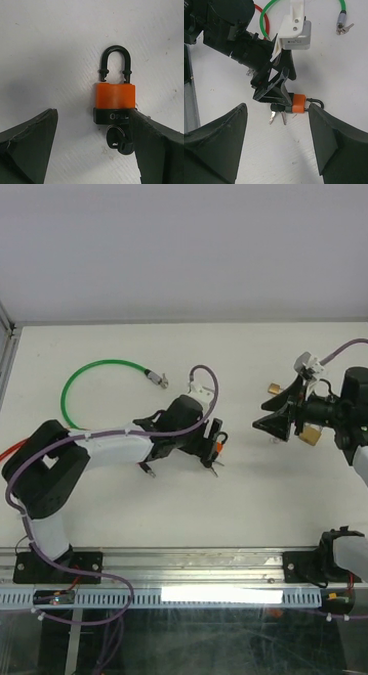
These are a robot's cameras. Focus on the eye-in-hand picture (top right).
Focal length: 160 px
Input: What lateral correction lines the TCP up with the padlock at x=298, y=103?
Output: About 1.7 in right.
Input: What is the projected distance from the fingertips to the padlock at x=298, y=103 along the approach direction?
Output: About 4.4 in, forward only.
